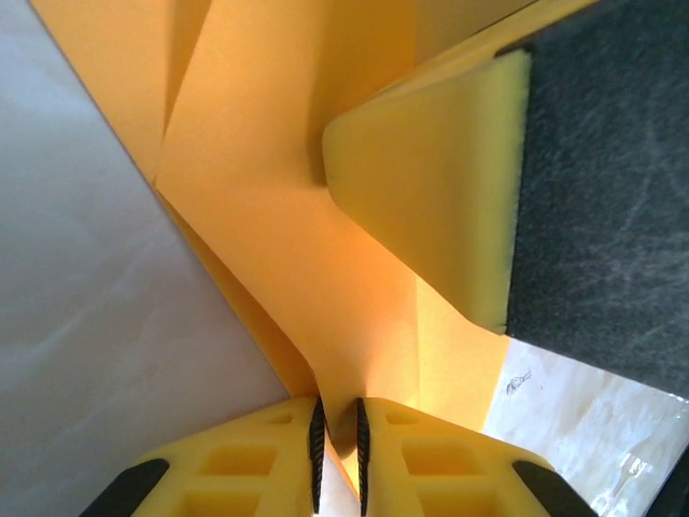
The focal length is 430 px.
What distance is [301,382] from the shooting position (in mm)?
90

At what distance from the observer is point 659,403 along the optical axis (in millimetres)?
245

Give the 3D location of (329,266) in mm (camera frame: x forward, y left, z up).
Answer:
(87, 2, -1)

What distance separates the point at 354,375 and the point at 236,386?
0.03 m

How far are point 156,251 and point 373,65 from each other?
0.05 metres

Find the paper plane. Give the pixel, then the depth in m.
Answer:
[269, 215], 0.076 m

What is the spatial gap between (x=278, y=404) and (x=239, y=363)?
0.01 metres

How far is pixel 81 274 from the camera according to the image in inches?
2.44

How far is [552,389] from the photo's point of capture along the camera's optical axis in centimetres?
16.1

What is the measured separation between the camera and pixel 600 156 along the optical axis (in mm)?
42

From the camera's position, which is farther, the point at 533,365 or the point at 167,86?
the point at 533,365

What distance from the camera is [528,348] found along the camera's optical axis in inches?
5.61

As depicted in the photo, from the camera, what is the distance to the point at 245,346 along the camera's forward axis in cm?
8.0

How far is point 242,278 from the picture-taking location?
76 millimetres

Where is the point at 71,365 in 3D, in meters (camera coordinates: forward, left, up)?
(0.064, 0.041, -0.016)

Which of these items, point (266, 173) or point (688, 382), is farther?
point (266, 173)
